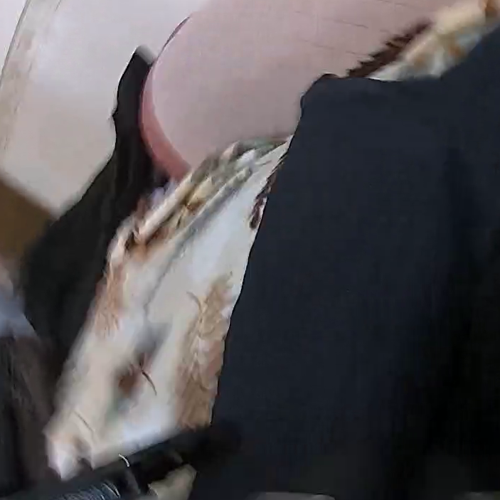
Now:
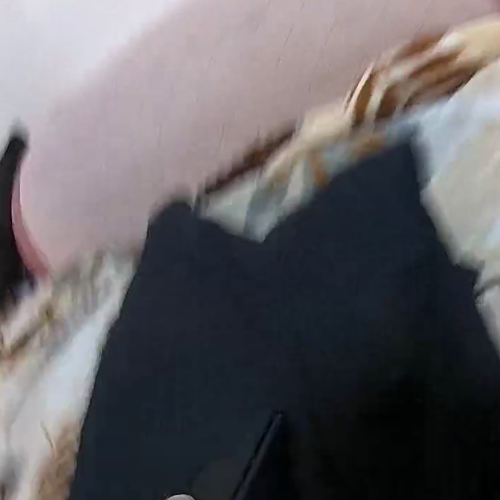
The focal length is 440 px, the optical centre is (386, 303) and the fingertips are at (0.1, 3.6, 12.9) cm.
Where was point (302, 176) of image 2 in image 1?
[444, 54]
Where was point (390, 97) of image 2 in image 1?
out of view
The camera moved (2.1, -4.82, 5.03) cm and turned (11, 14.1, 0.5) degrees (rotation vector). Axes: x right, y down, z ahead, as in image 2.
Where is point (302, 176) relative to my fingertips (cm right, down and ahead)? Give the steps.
In image 1: (444, 54)
Lens distortion: too large to triangulate
Depth ≈ 31.5 cm
Right of the camera ≈ -6.3 cm
Down from the camera ≈ -9.6 cm
Offset = (right, down, depth) − fingertips = (-6.3, -9.6, 31.5) − (0.1, 3.6, 12.9) = (-6.4, -13.2, 18.6) cm
Would the fingertips close on that exact spot? no
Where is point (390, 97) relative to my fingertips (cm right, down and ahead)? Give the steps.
In image 1: out of view, so can't triangulate
Depth ≈ 29.4 cm
Right of the camera ≈ 0.3 cm
Down from the camera ≈ -15.0 cm
Offset = (right, down, depth) − fingertips = (0.3, -15.0, 29.4) − (0.1, 3.6, 12.9) = (0.2, -18.6, 16.5) cm
Would the fingertips close on that exact spot? no
